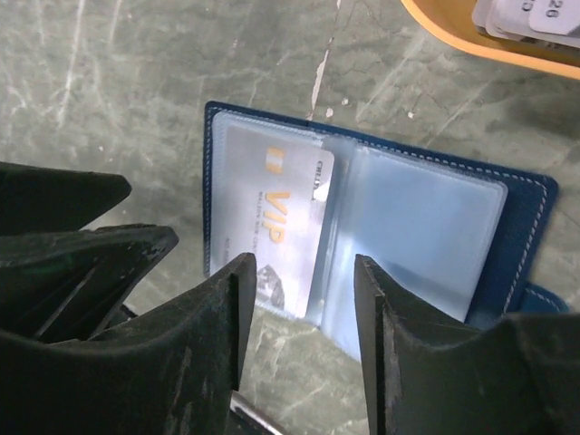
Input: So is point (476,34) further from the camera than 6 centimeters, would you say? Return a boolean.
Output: True
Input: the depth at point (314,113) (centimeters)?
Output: Looks like 17.4 centimeters.
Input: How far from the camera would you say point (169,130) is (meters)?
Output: Looks like 0.229 meters.
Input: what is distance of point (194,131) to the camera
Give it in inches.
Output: Depth: 8.6 inches.
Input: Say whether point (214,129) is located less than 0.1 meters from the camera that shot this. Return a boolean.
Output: False
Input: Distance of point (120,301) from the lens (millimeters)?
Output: 186 millimeters from the camera.
